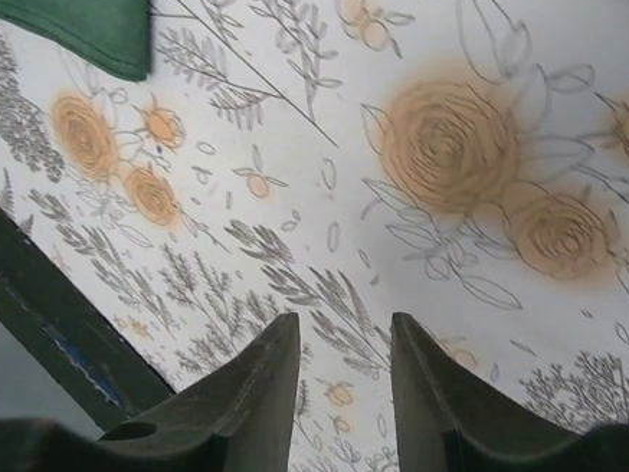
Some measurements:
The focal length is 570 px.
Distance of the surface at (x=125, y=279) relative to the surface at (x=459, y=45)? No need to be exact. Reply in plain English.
Approximately 22 centimetres.
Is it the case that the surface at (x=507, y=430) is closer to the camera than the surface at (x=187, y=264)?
yep
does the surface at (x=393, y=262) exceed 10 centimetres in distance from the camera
yep
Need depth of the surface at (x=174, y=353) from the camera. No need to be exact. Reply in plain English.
That's 31 centimetres.
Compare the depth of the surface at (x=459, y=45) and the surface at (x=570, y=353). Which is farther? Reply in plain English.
The surface at (x=570, y=353) is the more distant one.
